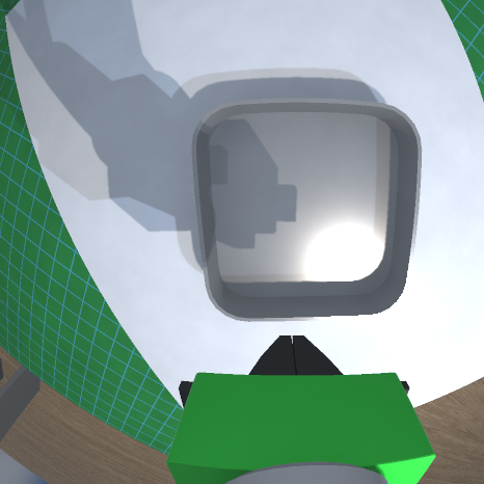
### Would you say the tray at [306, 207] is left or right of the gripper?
Right.

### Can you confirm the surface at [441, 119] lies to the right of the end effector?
Yes.

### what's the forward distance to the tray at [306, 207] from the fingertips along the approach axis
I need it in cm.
Roughly 8.1 cm.

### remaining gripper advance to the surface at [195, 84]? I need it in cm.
Roughly 8.2 cm.

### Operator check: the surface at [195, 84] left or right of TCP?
Left.

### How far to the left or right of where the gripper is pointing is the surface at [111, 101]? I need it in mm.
147 mm to the left.

